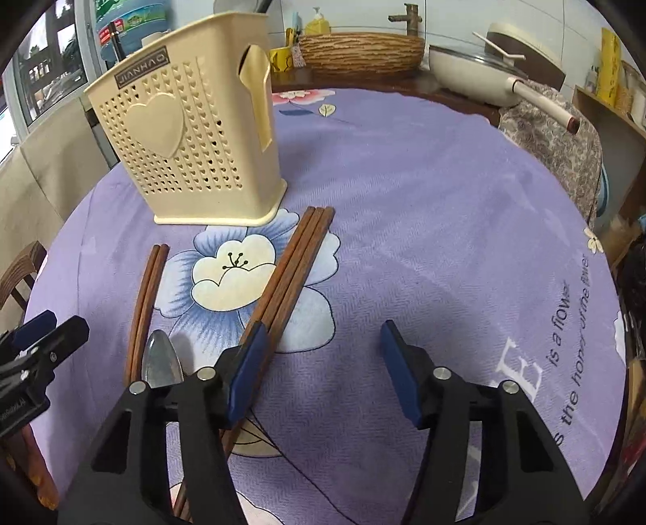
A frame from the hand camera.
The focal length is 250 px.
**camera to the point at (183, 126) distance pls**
Looks like 4.8 in.

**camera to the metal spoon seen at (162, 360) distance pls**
Looks like 4.3 in.

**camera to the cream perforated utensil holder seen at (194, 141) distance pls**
Looks like 5.2 in.

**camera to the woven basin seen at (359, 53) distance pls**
Looks like 17.7 in.

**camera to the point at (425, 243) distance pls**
Looks like 6.3 in.

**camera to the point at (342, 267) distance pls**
Looks like 6.2 in.

